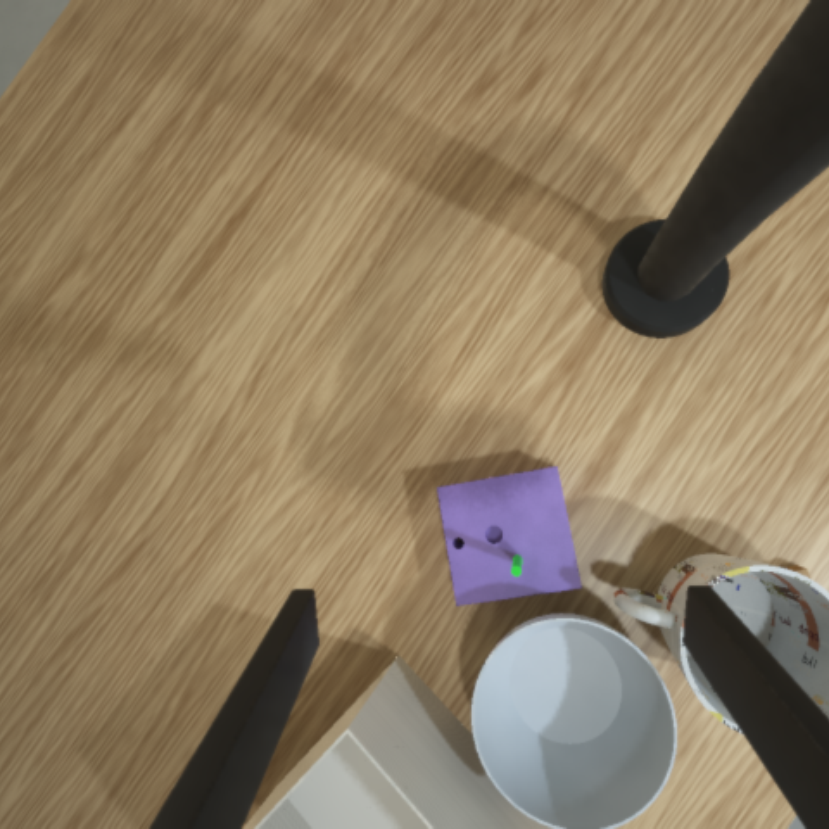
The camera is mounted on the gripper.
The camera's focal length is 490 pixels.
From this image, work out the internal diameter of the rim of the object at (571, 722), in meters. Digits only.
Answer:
0.122
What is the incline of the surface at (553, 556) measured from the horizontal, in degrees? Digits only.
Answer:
0
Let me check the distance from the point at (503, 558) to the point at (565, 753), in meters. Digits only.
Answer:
0.144
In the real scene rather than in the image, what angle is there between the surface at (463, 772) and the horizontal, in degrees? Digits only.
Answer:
90
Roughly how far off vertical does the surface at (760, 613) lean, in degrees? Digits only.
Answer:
90
